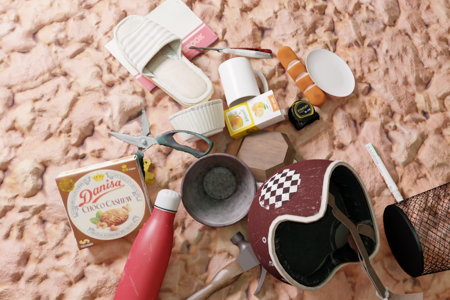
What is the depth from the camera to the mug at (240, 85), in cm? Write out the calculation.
Edge pixels: (224, 95), (265, 77)
Physical size across the line of sight ≈ 9.8 cm
Size in pixels = √((265 - 224)² + (95 - 77)²) = 45 px
Focal length ≈ 380 px
Depth = focal length · physical size / size in pixels = 380 · 9.8 / 45 = 82.8 cm
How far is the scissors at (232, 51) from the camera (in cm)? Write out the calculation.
Edge pixels: (188, 48), (272, 53)
Physical size across the line of sight ≈ 18.7 cm
Size in pixels = √((272 - 188)² + (53 - 48)²) = 84 px
Depth = focal length · physical size / size in pixels = 380 · 18.7 / 84 = 84.6 cm
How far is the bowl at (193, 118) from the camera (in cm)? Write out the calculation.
Edge pixels: (170, 122), (223, 105)
Physical size across the line of sight ≈ 11.4 cm
Size in pixels = √((223 - 170)² + (122 - 105)²) = 56 px
Depth = focal length · physical size / size in pixels = 380 · 11.4 / 56 = 77.4 cm
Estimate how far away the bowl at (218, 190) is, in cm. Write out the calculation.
Edge pixels: (180, 190), (256, 190)
Physical size across the line of sight ≈ 15.2 cm
Size in pixels = 256 - 180 = 76 px
Depth = focal length · physical size / size in pixels = 380 · 15.2 / 76 = 76.0 cm
